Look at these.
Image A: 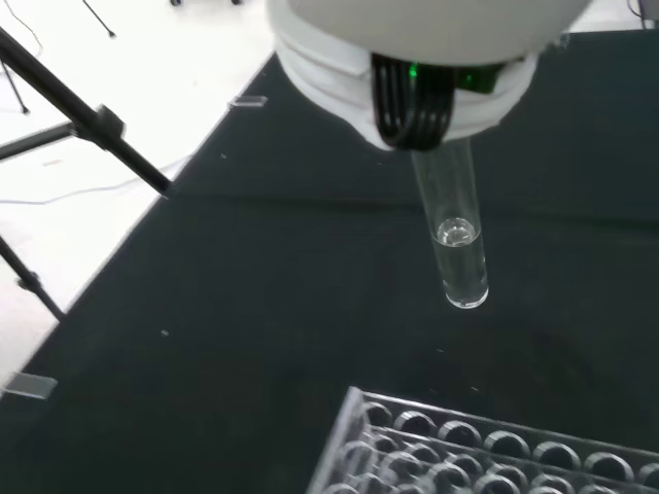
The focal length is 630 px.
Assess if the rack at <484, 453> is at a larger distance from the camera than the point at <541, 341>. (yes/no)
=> No
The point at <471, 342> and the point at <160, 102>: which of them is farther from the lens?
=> The point at <160, 102>
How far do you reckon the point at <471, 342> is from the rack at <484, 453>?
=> 112 mm
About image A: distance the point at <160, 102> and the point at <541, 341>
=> 2245 mm
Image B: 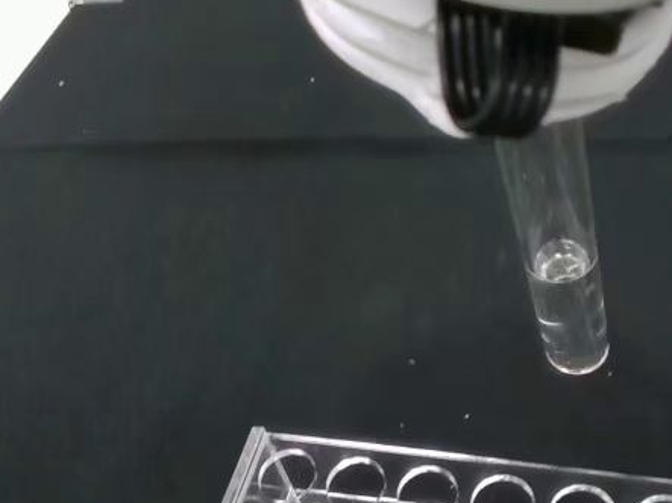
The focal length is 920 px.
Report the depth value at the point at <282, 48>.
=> 622 mm
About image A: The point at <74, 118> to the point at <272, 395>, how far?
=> 373 mm
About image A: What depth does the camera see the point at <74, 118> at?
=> 640 mm
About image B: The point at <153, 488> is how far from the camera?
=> 394 mm
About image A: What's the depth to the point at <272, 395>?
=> 448 mm
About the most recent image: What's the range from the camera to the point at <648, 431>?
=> 364 mm
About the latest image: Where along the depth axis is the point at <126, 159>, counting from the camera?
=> 566 mm
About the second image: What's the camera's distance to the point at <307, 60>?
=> 606 mm
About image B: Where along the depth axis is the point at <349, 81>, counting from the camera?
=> 579 mm
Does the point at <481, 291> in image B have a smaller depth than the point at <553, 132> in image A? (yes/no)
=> Yes
